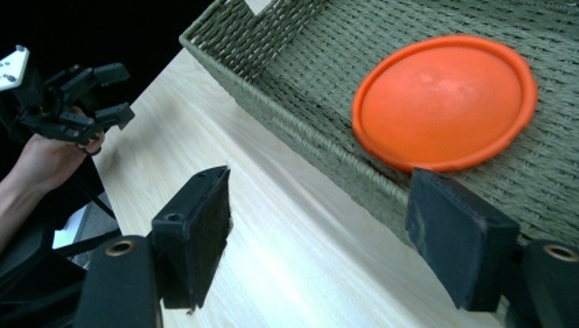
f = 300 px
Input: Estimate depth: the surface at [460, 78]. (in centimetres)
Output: 27.2 cm.
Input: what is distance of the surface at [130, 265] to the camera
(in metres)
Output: 0.060 m.
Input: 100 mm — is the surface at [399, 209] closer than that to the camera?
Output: Nope.
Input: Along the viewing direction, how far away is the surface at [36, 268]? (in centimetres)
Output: 46.8 cm.
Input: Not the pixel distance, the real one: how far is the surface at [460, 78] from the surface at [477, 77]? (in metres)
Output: 0.013 m.
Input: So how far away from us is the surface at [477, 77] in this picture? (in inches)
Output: 10.4 in.
